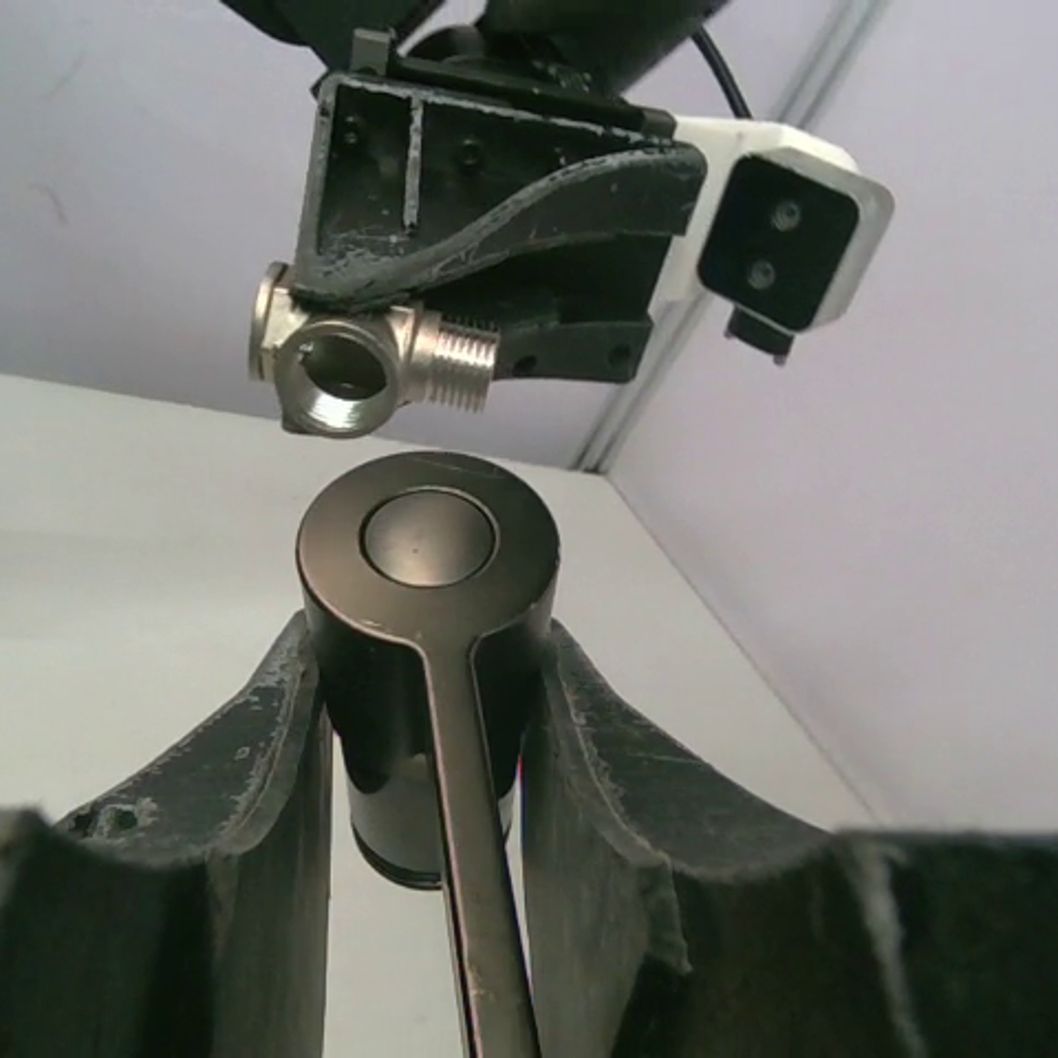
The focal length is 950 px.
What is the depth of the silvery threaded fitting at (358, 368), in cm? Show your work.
Real size ≈ 4.9 cm
Edge pixels: (252, 336), (482, 406)
Apparent size = √((482 − 252)² + (406 − 336)²) = 240 px
Distance = focal length × real size ÷ apparent size = 950 × 4.9 ÷ 240 = 19.4 cm
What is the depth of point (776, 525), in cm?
87.2
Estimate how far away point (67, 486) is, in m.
0.648
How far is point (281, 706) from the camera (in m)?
0.106
